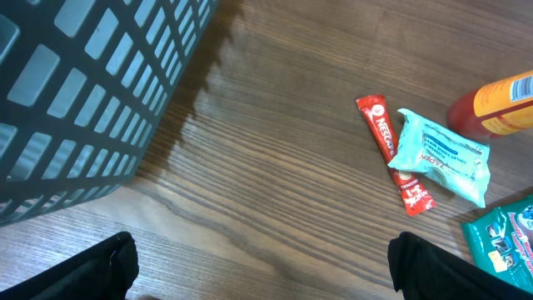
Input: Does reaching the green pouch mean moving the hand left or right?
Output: right
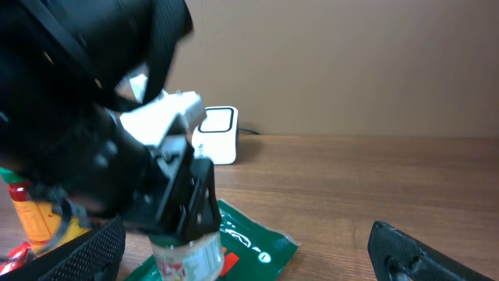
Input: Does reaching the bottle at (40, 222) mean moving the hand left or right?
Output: left
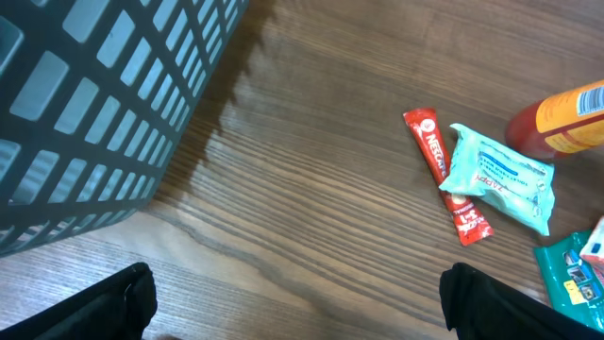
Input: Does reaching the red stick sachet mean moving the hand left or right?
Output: right
